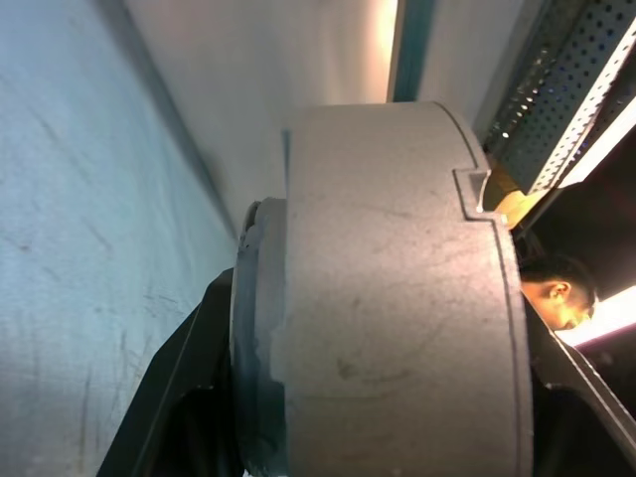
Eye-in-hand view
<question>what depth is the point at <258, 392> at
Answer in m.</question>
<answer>about 0.065 m</answer>
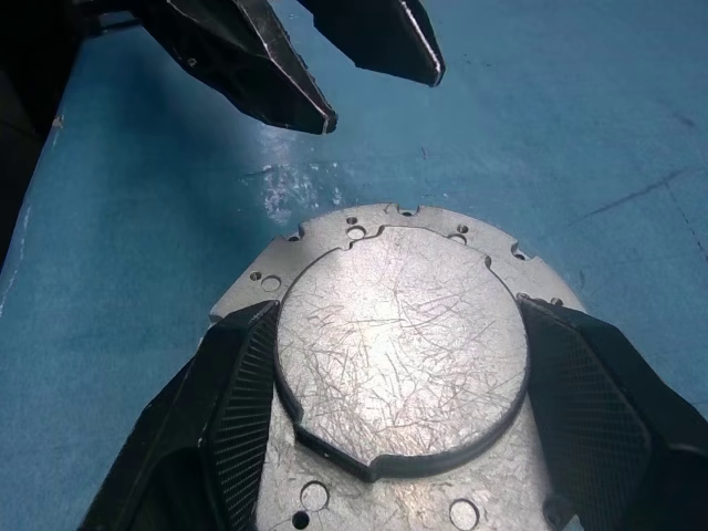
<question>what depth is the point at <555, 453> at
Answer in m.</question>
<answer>about 0.083 m</answer>
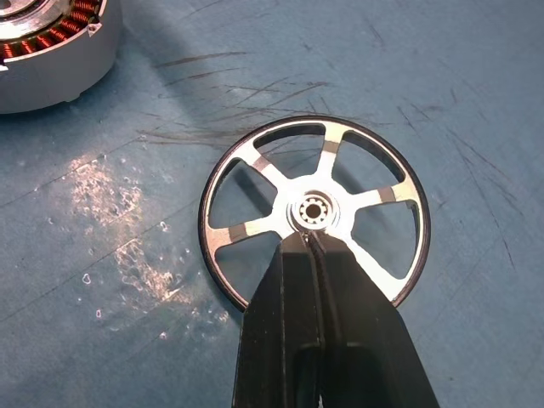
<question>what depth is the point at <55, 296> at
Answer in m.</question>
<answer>about 0.122 m</answer>
